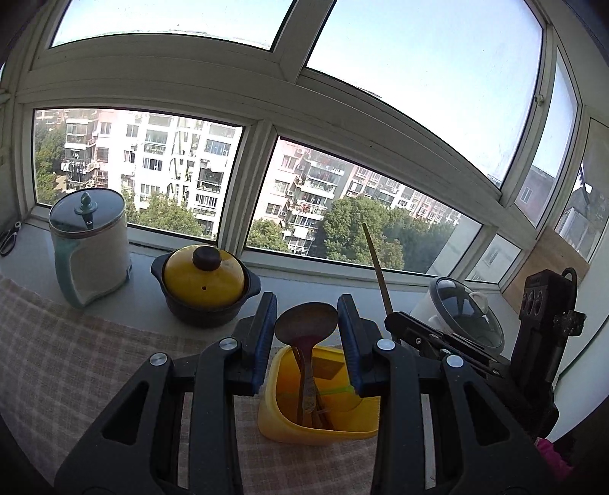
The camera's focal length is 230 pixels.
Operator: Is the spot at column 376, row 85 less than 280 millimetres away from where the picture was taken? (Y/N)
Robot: N
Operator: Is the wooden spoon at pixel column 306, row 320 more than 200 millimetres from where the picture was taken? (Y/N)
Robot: N
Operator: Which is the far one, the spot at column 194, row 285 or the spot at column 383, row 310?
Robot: spot at column 383, row 310
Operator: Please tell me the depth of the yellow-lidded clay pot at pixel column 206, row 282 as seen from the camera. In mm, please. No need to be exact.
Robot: 343
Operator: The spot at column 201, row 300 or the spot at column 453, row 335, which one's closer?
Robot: spot at column 453, row 335
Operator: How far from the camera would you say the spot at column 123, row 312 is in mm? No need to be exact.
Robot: 312
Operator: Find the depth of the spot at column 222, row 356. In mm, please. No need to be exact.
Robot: 71
